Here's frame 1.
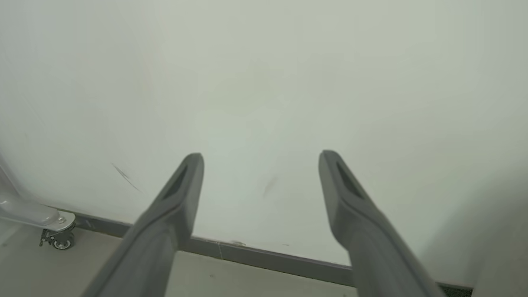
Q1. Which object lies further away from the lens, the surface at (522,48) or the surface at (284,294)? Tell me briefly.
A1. The surface at (284,294), it's more distant.

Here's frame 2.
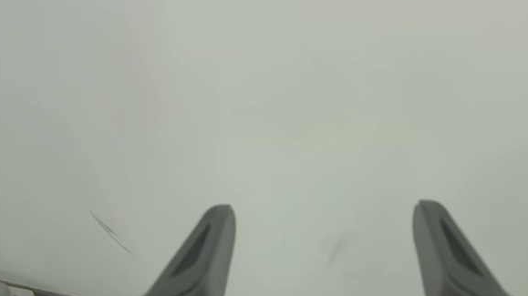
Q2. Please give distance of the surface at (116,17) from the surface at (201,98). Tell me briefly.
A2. Roughly 0.084 m.

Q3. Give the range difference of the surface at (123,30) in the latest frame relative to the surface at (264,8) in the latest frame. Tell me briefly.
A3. The surface at (123,30) in the latest frame is 0.053 m farther back.

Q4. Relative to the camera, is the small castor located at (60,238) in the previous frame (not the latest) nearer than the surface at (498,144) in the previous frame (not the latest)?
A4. No

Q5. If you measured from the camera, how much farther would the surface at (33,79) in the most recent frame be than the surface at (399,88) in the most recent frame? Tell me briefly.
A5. The surface at (33,79) in the most recent frame is 0.130 m farther back.

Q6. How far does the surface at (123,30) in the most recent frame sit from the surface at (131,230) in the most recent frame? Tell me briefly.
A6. Roughly 0.214 m in a straight line.

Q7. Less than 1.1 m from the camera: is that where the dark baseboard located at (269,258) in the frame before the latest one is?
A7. Yes

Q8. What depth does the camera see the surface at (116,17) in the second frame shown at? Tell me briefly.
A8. Roughly 0.356 m from the viewpoint.

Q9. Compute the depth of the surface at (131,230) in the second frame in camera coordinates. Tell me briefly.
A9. Depth: 0.479 m.

